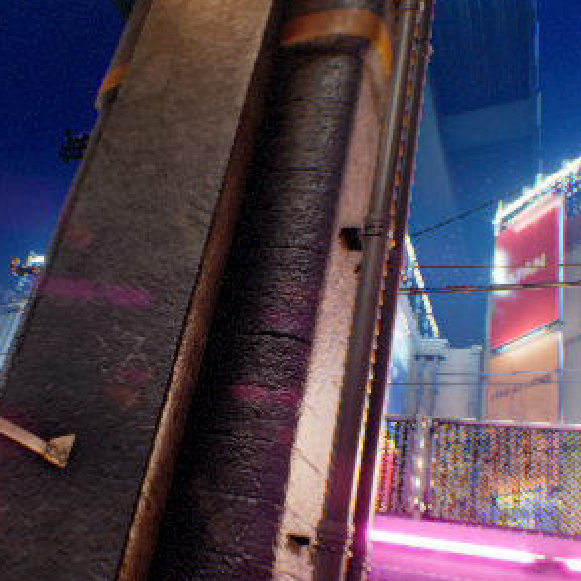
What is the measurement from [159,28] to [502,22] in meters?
27.0

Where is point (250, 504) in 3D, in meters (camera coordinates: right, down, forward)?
(-0.27, 1.43, 4.09)

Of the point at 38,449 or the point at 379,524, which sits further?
the point at 379,524

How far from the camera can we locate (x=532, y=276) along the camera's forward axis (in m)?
20.3

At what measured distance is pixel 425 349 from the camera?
25418 mm

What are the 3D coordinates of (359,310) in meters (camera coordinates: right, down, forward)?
(0.50, 0.17, 5.05)

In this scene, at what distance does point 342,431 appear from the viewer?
14.9ft

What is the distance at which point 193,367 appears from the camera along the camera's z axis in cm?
467

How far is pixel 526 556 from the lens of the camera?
18.5 ft

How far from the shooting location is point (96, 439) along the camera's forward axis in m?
4.25

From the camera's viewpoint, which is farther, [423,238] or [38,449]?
[423,238]

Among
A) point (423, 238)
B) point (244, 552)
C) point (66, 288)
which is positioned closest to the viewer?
point (244, 552)

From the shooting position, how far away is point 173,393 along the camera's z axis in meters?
4.39

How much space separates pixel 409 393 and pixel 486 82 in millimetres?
16444

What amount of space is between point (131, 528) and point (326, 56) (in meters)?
4.58

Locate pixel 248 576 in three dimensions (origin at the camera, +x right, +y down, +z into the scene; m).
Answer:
(-0.27, 1.81, 3.87)

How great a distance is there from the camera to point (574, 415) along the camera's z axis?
1697 centimetres

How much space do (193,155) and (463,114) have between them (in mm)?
31061

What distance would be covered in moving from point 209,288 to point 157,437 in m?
1.30

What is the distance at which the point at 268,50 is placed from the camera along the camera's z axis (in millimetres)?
6247

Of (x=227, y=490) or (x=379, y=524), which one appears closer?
(x=227, y=490)

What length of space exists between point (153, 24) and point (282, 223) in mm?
3117

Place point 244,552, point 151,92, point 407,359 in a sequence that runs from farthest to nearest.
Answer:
1. point 407,359
2. point 151,92
3. point 244,552
